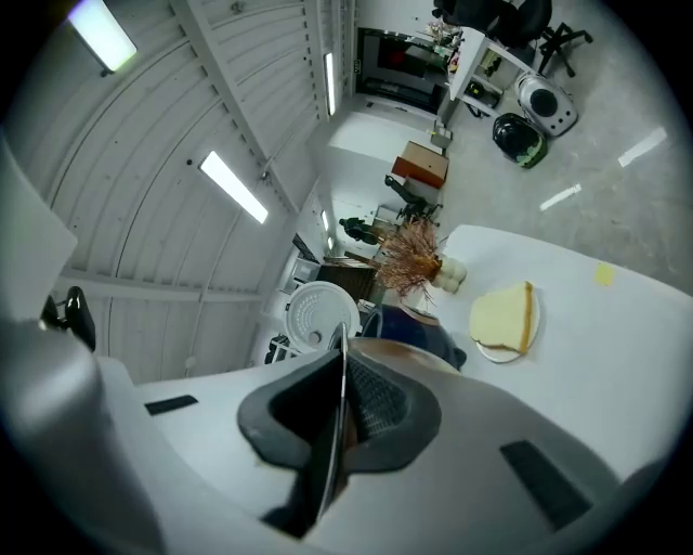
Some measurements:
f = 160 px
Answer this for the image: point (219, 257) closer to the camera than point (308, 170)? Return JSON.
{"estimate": true}
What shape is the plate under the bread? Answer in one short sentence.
The plate is round.
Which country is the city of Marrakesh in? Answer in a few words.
It is in Morocco.
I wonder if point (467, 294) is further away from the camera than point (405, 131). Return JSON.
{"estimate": false}
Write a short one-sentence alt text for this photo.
A fisheye view past a gripper shows a white table with bread on a plate in a large room with a metal ceiling.
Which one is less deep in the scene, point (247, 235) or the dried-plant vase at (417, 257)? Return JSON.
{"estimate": "dried-plant vase at (417, 257)"}
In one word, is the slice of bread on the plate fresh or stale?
Unknown
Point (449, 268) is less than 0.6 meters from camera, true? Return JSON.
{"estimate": true}
